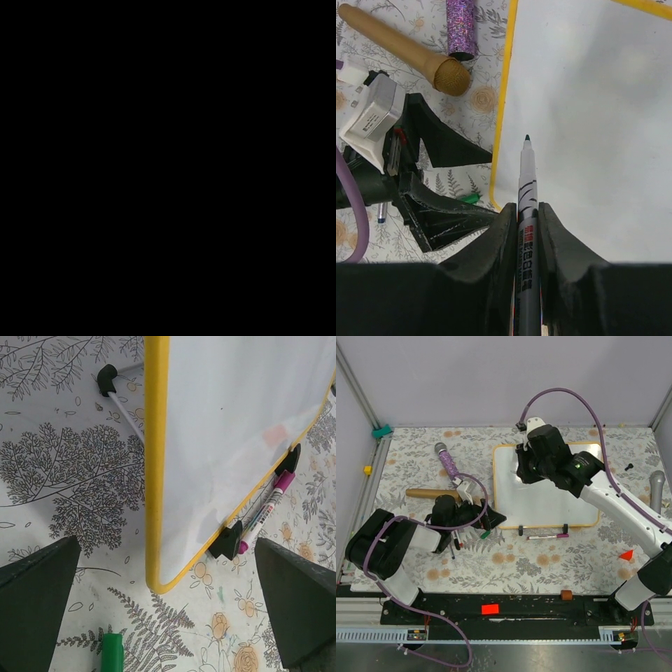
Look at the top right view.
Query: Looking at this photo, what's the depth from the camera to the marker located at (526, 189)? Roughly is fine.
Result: roughly 6in
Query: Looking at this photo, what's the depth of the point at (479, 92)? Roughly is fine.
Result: roughly 17in
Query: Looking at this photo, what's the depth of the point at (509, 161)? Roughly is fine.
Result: roughly 13in
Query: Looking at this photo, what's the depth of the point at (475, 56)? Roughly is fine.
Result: roughly 17in
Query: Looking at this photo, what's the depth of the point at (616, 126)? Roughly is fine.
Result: roughly 9in
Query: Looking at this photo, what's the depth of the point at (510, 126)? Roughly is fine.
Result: roughly 11in
